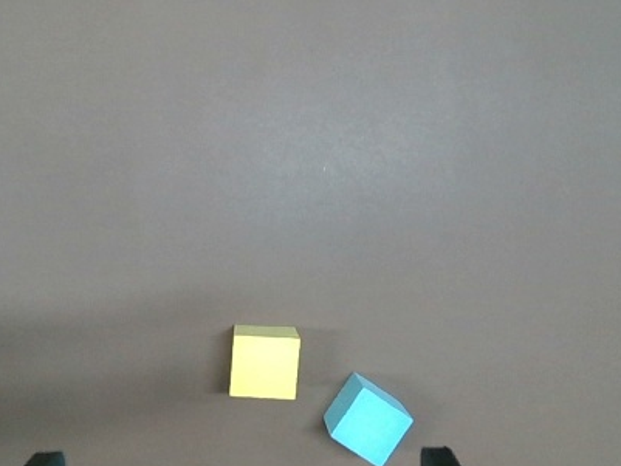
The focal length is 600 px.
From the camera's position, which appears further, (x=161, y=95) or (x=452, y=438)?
(x=452, y=438)

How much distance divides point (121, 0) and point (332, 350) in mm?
418

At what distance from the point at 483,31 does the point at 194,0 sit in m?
0.302

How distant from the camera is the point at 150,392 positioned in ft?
2.014

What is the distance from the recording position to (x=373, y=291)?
634 millimetres

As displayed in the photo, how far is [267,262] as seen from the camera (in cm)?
62.1

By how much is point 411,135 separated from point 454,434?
324mm

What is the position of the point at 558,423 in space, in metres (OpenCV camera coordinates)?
(0.270, 0.209, 0.662)

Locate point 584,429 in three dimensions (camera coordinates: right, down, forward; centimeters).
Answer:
(30.1, 21.6, 66.6)

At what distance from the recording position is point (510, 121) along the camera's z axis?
2.110 feet

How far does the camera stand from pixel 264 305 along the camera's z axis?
0.623 meters

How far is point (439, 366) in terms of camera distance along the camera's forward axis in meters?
0.645

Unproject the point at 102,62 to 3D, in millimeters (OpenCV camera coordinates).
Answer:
(-210, -172, 596)

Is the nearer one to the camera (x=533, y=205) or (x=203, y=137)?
(x=203, y=137)

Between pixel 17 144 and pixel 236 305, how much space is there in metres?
0.274

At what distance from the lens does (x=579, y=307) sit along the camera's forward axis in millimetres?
659

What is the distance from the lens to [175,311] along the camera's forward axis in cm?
61.4

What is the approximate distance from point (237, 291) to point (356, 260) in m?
0.128

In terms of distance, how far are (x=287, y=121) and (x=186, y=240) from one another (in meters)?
0.160

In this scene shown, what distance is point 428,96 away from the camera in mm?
633
